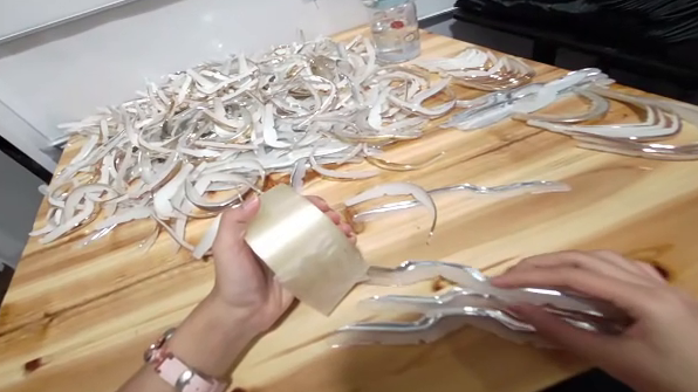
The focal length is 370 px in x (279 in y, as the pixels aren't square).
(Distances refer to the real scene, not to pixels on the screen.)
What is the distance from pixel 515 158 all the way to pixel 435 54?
31.3 centimetres

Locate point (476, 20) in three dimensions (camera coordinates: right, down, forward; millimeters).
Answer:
(282, -501, 761)

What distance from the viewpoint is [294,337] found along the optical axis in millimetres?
344

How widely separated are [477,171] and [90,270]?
1.461 feet

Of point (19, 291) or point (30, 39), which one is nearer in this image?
point (19, 291)

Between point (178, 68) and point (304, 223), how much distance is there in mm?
650

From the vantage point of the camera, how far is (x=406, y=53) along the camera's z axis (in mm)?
637

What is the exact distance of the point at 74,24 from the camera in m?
0.524

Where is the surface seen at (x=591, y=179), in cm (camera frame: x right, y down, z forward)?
(21.7, -2.9, 40.3)

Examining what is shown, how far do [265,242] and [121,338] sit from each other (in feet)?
0.672

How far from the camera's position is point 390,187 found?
41.9 cm

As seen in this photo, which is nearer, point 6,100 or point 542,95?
point 542,95

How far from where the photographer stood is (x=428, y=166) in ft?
1.449

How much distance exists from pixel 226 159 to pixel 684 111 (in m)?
0.503

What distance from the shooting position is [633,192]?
0.386m

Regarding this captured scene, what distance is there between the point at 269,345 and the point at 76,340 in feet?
0.619

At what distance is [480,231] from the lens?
376 millimetres

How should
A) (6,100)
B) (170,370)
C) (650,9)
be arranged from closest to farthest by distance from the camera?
1. (170,370)
2. (650,9)
3. (6,100)

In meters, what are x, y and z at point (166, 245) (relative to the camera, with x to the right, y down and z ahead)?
(-0.202, 0.074, 0.419)

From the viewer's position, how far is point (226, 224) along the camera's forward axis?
10.97 inches

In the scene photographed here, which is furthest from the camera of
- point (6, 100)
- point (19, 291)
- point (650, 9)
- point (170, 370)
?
point (6, 100)

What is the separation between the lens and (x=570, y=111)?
0.463 m
